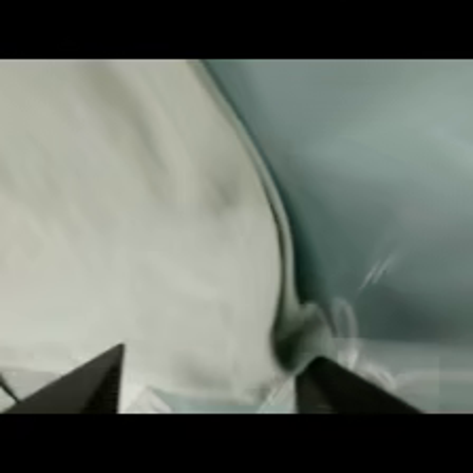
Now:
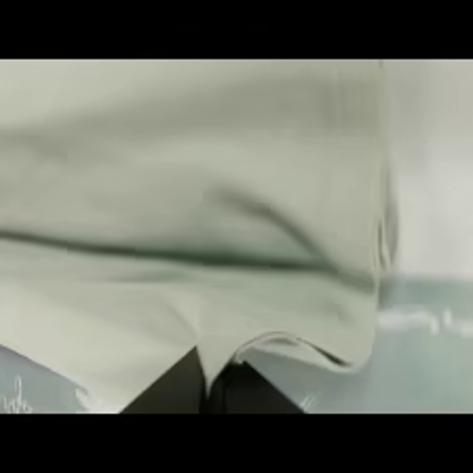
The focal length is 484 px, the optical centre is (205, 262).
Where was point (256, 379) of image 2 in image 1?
on the gripper
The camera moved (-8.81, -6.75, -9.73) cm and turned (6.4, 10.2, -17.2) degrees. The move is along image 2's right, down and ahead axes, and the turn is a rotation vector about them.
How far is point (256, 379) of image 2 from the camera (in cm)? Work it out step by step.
Match in image 1: it moves with the camera, so can't triangulate
Depth ≈ 15.6 cm
